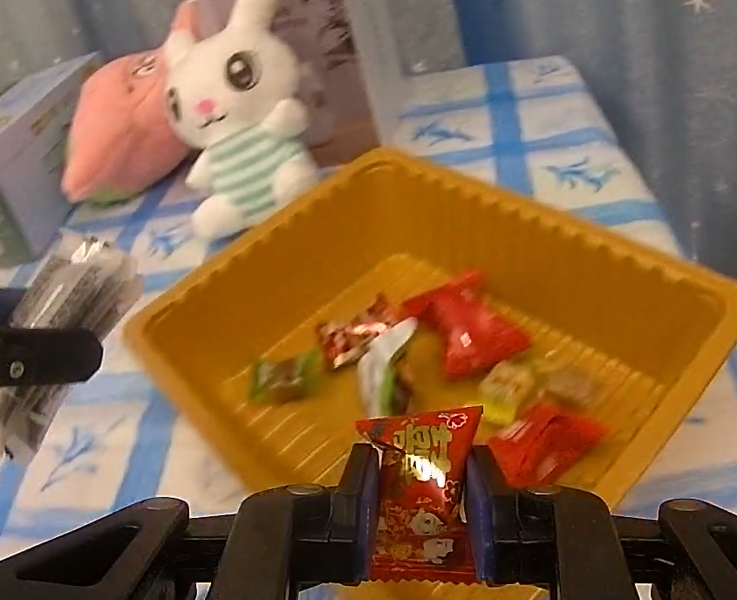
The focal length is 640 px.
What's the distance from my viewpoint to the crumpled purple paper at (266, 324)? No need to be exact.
No crumpled purple paper in view, so I can't say.
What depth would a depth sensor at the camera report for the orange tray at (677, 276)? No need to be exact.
The scene depth at the orange tray at (677, 276) is 29 centimetres.
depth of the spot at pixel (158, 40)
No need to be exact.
The scene depth at the spot at pixel (158, 40) is 81 centimetres.
